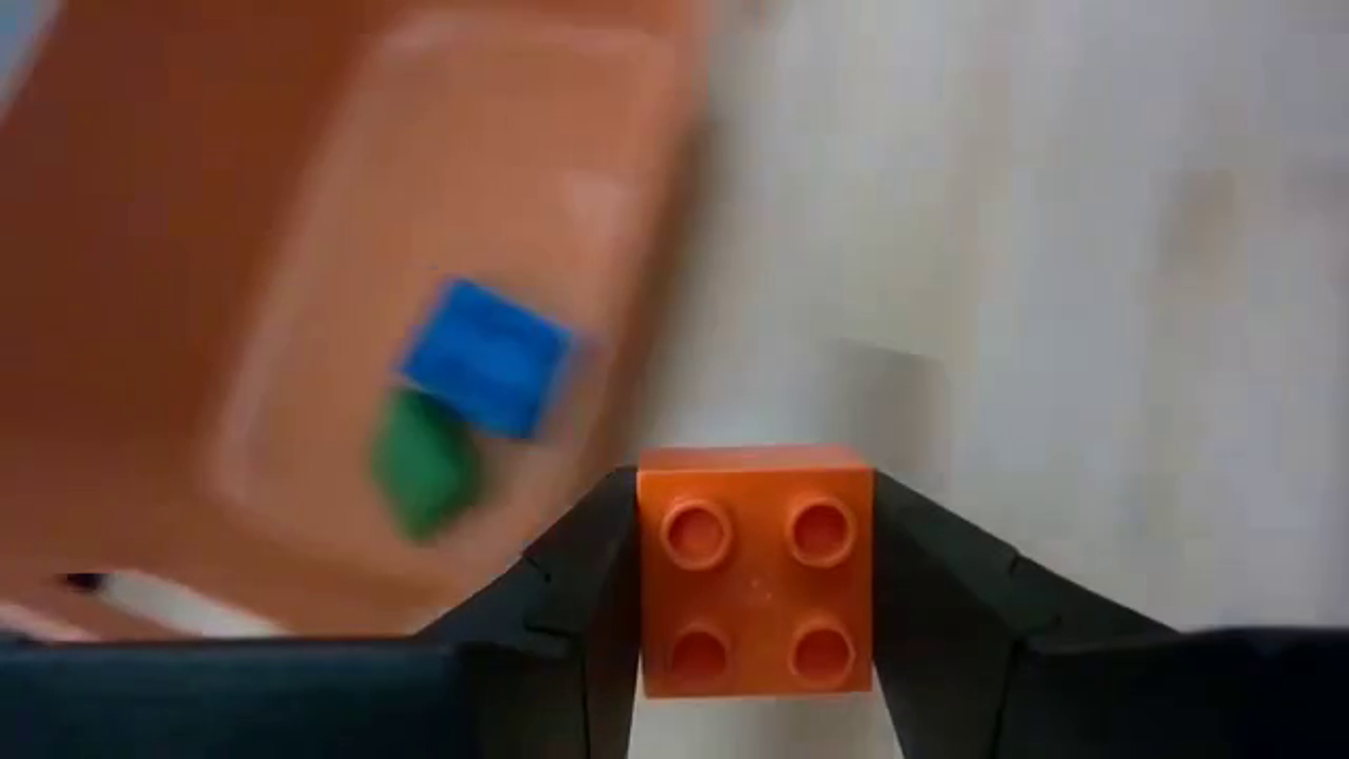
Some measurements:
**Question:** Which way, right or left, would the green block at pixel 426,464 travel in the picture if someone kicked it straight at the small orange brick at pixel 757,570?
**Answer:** right

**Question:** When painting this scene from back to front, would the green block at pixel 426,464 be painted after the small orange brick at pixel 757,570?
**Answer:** no

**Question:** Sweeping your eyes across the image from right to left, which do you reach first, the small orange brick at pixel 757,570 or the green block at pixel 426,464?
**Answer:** the small orange brick

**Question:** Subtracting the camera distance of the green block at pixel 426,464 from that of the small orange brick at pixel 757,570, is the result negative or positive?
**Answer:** negative

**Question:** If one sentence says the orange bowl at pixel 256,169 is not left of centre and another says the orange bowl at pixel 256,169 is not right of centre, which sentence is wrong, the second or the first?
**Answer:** the first

